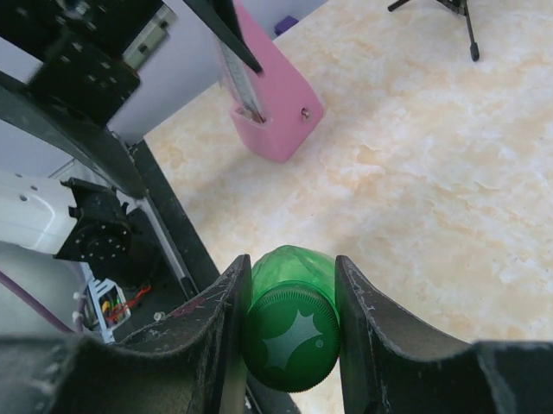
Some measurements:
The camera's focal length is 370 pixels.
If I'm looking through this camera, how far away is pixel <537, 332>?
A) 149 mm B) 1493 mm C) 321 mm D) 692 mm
C)
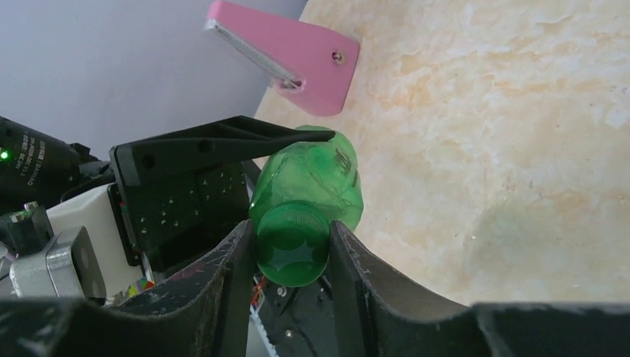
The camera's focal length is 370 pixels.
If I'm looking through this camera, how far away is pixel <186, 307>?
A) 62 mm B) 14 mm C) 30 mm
A)
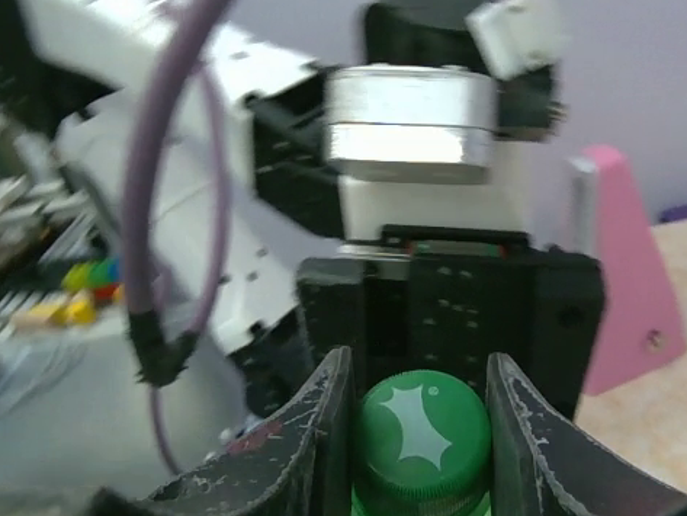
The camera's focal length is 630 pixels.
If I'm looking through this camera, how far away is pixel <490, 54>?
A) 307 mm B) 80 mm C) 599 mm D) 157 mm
D)
